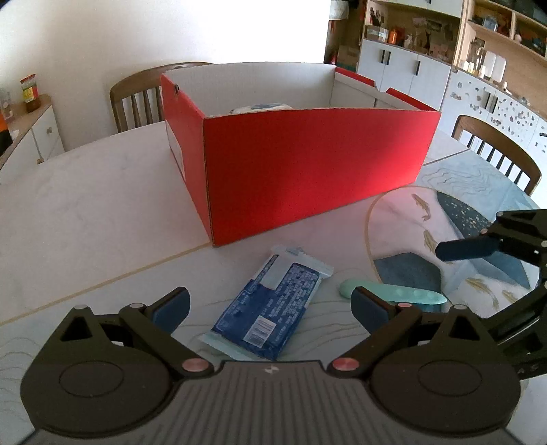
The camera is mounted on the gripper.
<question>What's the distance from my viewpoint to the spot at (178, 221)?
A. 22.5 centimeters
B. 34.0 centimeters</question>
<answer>A.</answer>
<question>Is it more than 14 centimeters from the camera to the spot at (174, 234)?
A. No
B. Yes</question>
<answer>B.</answer>
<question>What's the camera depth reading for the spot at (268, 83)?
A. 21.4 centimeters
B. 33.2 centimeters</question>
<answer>B.</answer>
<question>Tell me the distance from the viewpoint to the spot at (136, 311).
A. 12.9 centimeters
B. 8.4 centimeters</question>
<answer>B.</answer>
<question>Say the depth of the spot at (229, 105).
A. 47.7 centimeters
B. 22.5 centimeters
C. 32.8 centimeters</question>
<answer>C.</answer>
